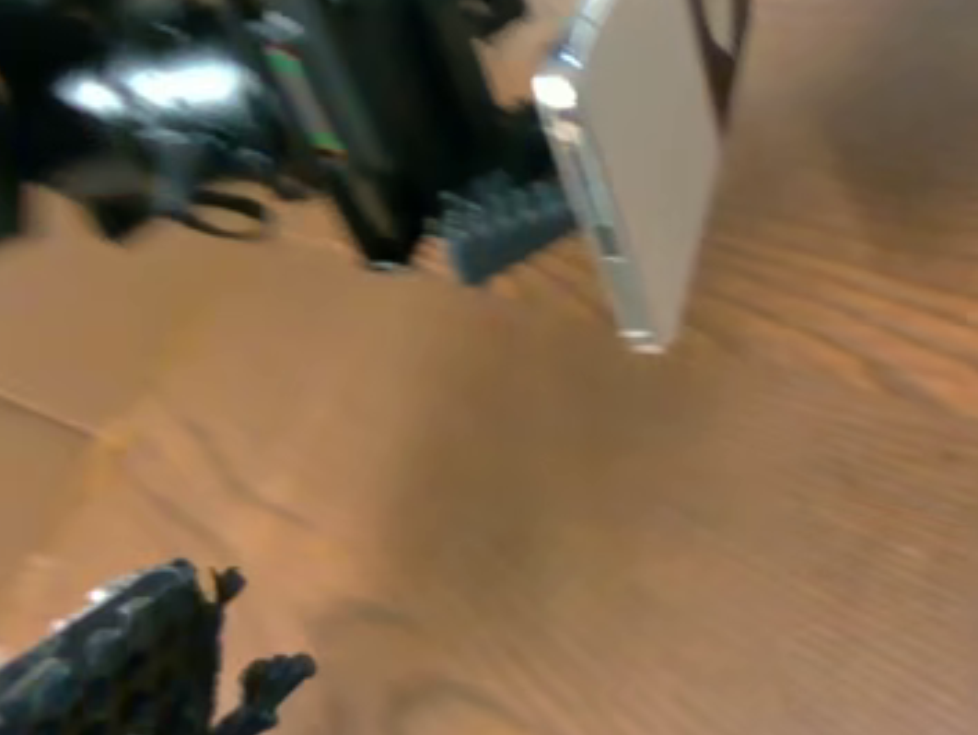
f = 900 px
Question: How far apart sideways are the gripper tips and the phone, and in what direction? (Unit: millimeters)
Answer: right: 5 millimetres

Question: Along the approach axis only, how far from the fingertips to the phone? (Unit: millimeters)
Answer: 107 millimetres

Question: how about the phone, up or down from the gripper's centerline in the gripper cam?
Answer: up

